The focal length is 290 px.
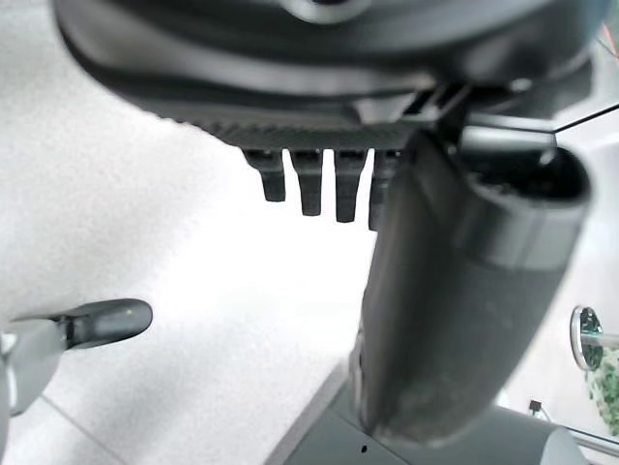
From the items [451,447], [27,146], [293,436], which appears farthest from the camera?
[293,436]

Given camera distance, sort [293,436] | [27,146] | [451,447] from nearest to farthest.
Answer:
[451,447]
[27,146]
[293,436]

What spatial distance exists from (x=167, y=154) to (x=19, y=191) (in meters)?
0.21

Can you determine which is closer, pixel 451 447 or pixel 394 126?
pixel 394 126

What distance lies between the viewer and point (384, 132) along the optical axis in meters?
0.07

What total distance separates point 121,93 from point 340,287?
0.64m

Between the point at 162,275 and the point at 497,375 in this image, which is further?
the point at 162,275

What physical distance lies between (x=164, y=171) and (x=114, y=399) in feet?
1.26

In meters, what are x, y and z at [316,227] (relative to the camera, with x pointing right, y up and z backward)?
(-0.015, 0.029, -0.667)

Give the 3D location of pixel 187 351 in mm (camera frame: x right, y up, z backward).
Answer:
(-239, -195, -516)

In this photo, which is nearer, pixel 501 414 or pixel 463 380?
pixel 463 380

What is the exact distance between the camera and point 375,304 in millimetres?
72

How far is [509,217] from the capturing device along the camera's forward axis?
4.6 cm

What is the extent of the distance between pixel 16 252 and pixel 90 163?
168mm

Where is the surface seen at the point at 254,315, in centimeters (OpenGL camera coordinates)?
(-13.4, -14.7, -57.5)

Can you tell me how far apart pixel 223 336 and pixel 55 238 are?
0.30 m

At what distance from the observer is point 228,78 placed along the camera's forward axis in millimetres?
54

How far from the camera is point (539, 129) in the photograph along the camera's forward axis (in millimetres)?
56

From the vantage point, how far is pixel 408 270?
0.06 m

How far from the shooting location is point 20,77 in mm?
444

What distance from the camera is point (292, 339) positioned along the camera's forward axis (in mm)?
603

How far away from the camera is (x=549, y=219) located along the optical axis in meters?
0.05

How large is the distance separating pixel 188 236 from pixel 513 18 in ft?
1.86
